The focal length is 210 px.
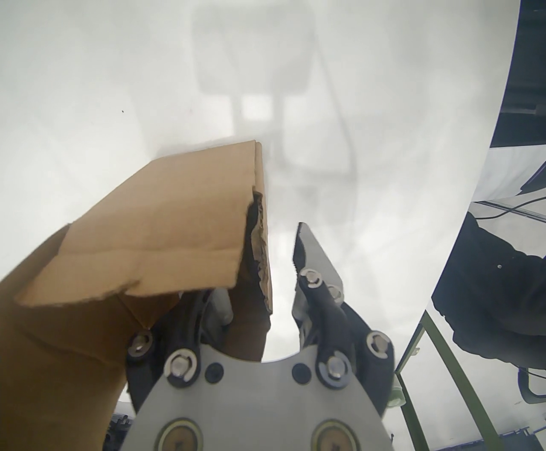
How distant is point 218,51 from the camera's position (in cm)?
11.2

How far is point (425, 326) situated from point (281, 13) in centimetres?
62.0

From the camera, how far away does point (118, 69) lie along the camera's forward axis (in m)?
0.114

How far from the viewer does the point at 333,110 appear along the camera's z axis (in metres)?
0.129

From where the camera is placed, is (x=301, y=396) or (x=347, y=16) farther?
(x=347, y=16)

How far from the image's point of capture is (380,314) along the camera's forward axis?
250 millimetres

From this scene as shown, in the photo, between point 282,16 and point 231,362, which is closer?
point 231,362

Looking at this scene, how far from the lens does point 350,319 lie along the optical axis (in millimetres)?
79

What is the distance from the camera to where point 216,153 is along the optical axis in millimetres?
127

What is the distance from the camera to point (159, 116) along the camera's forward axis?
0.130m

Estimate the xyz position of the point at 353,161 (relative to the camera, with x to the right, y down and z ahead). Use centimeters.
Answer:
(6.8, -5.0, 14.8)

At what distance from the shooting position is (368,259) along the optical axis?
7.83 inches

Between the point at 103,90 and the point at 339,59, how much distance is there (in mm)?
146

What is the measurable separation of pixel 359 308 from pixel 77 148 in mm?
312

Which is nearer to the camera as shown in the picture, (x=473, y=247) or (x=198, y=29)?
(x=198, y=29)

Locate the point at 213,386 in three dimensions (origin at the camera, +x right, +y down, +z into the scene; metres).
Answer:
(-0.013, 0.044, 0.055)

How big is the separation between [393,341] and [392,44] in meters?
0.342
